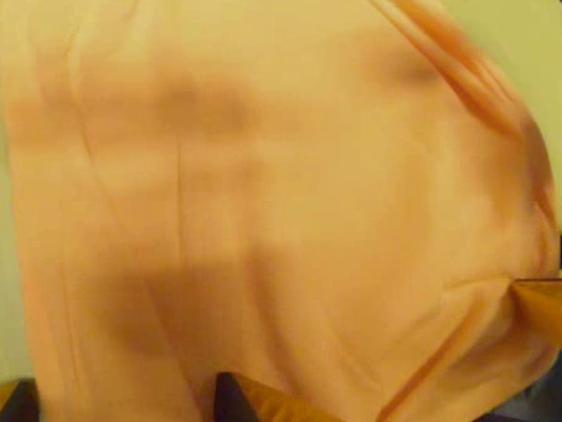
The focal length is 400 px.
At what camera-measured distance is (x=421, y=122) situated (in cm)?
19.2

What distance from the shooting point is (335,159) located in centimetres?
16.6

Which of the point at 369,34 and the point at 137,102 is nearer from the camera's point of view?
the point at 137,102

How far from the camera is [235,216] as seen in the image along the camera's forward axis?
14.4cm

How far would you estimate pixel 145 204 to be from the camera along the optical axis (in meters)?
0.133

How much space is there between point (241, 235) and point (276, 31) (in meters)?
0.109

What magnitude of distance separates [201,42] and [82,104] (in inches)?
2.34

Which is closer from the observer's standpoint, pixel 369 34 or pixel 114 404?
pixel 114 404

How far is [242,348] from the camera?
0.452ft

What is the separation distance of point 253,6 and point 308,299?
150 millimetres

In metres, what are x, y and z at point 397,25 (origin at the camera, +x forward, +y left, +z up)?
(0.203, -0.079, 0.117)

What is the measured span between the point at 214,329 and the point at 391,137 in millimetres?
124

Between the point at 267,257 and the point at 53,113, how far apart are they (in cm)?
10.0

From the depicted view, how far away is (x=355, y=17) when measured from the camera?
19.2 cm

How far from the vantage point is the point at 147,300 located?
128mm

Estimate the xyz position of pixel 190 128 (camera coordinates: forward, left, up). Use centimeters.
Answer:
(14.4, 3.3, 3.5)

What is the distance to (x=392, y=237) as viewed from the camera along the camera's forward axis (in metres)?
0.170

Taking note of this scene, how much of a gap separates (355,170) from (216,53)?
0.079 m

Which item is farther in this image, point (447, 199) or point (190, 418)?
point (447, 199)

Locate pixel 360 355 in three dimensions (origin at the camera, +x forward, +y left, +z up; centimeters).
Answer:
(15.5, -3.8, -6.6)

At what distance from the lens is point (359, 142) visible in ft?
0.567
